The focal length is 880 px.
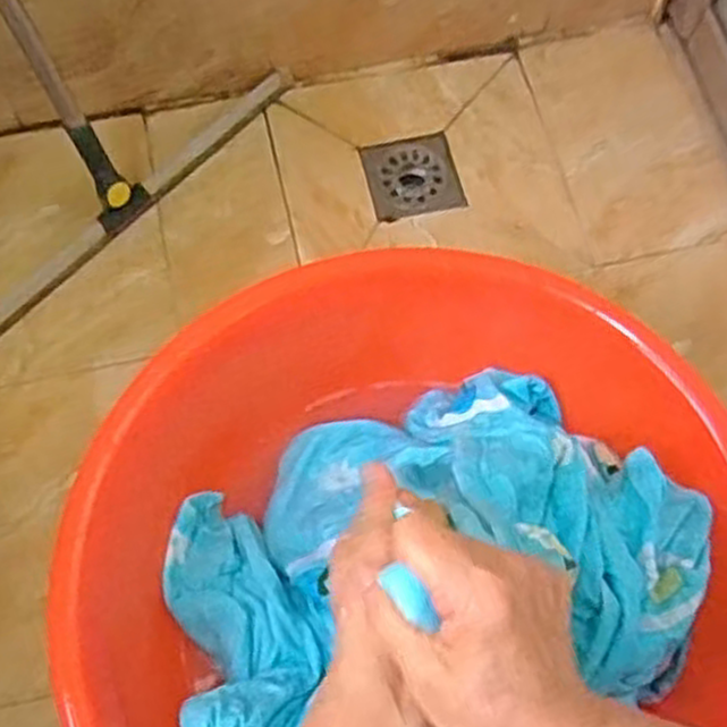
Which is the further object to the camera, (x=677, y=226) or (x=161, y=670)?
(x=677, y=226)

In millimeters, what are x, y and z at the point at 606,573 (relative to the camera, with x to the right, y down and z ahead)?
(166, 144, 592)

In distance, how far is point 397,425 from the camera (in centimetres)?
84.1

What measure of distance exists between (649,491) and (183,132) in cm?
66.6

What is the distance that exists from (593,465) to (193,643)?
368 mm

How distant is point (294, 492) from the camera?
0.804 m

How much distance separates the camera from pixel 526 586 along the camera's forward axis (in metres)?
0.338

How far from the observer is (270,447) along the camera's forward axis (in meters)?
0.825

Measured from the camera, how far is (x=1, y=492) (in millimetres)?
826

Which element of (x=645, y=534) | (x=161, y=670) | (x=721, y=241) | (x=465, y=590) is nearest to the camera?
(x=465, y=590)

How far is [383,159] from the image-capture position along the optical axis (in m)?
1.008

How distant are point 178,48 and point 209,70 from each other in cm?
4.7

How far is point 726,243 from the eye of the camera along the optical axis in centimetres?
91.5

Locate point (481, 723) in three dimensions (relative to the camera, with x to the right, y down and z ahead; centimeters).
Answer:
(4.5, 13.6, 32.6)

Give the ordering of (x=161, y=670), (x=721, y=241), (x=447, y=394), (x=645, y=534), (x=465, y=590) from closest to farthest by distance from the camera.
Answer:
1. (x=465, y=590)
2. (x=645, y=534)
3. (x=161, y=670)
4. (x=447, y=394)
5. (x=721, y=241)

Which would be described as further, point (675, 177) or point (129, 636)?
point (675, 177)

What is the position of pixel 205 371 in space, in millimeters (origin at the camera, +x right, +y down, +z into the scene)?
(-129, 7, 729)

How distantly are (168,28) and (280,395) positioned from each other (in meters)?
0.418

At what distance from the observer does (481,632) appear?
32.2 cm

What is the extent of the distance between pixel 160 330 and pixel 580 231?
448 mm

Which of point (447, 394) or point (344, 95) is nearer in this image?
point (447, 394)

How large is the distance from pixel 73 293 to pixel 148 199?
129mm

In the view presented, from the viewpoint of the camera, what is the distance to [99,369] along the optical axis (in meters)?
0.889
